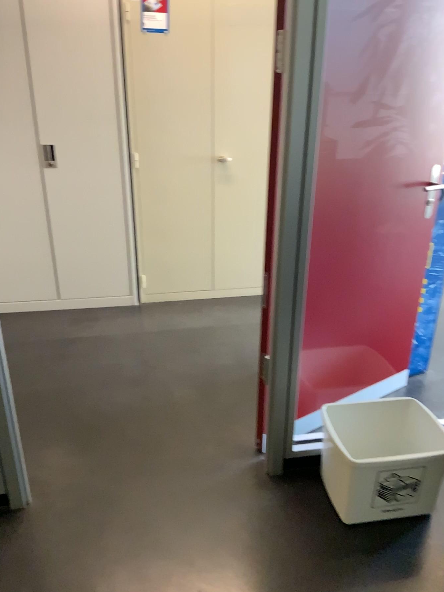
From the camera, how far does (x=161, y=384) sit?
2.71 meters

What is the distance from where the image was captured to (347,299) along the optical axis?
2.27m

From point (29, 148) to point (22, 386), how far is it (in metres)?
1.36

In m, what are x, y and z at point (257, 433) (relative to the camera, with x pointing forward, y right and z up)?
(2.22, 0.15, -0.57)

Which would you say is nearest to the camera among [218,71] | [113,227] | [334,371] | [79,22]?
[334,371]

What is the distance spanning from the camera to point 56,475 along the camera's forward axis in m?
2.12

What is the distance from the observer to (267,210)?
1752 mm

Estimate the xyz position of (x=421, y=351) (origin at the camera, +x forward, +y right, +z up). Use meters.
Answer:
(2.79, 1.05, -0.29)

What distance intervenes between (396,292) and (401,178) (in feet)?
1.79

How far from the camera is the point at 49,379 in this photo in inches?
108

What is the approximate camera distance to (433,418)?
2179mm

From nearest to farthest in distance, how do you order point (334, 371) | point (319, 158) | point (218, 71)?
point (319, 158) < point (334, 371) < point (218, 71)

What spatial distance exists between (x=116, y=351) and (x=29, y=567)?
1365mm

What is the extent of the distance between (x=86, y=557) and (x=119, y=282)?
6.47ft

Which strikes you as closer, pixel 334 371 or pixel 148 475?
pixel 148 475

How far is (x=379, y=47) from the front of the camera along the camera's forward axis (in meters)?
1.86

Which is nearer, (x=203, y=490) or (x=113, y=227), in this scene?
(x=203, y=490)

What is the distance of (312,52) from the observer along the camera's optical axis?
5.52 feet

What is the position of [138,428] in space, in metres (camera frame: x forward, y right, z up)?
(2.38, -0.37, -0.59)

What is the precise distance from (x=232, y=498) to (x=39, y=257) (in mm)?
2029

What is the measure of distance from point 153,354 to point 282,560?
1.44m

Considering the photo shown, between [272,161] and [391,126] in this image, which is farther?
[391,126]

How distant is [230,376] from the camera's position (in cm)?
279
